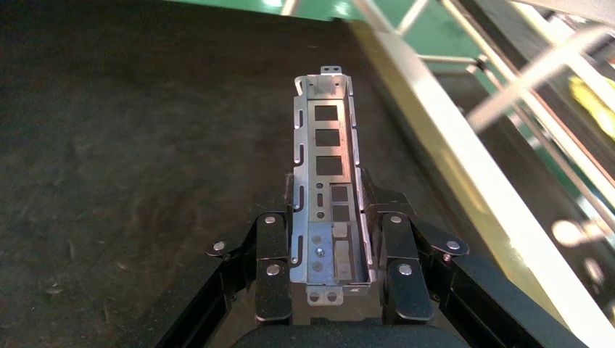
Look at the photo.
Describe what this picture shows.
A black gripper holds a long silver metal piece with rectangular cutouts above a dark, worn surface, with a pale rail and blurry bars off to the right.

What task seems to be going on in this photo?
A gripper is holding a metal part over a dark surface, perhaps to pick it up or place it.

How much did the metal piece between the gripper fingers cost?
Can't tell from the photo.

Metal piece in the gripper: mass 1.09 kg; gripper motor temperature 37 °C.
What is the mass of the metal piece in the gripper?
The metal piece has a mass of 1.09 kg.

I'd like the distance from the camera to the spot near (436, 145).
Roughly 0.440 meters from the viewpoint.

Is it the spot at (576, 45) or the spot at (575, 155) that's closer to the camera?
The spot at (576, 45) is closer.

